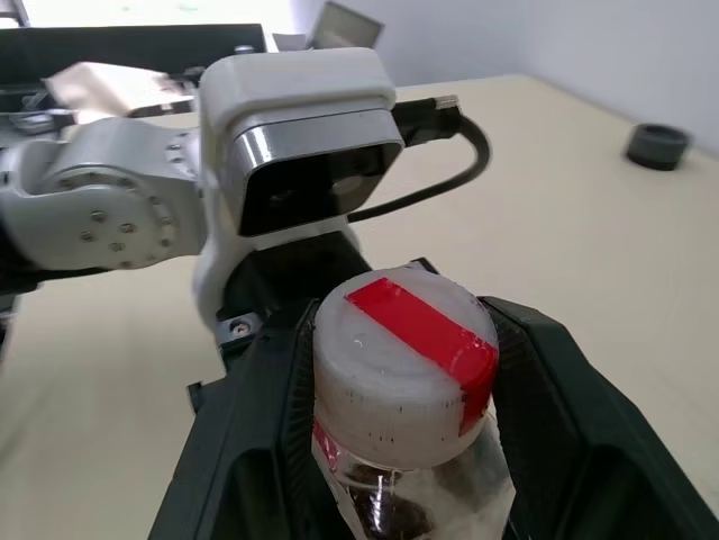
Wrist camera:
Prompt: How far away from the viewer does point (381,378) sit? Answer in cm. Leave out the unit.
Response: 7.9

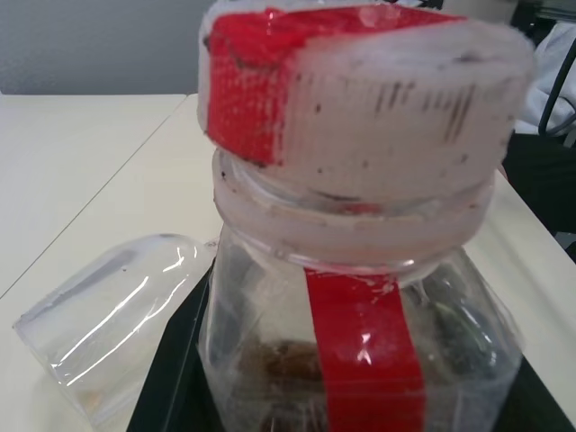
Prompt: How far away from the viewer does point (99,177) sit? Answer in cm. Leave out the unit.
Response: 36.6

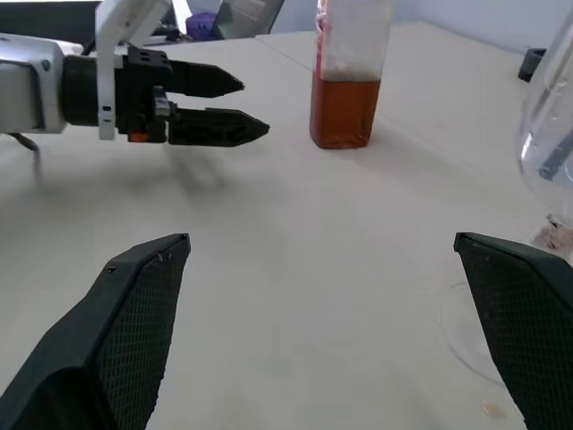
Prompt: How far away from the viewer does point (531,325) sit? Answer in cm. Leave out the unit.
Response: 7.3

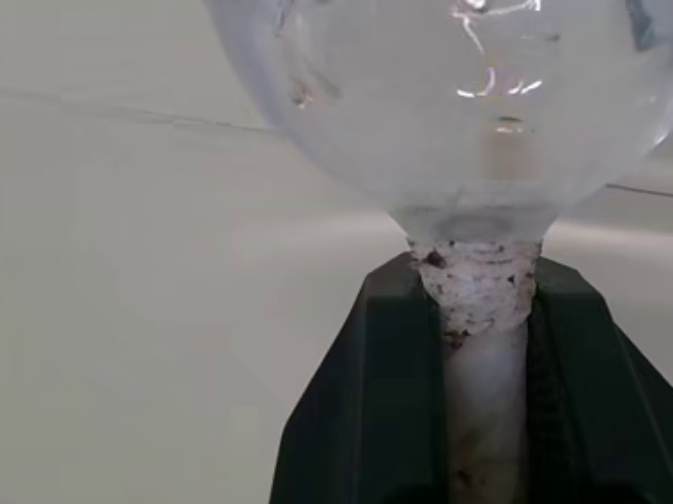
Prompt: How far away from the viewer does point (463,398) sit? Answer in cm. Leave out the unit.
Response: 7.4

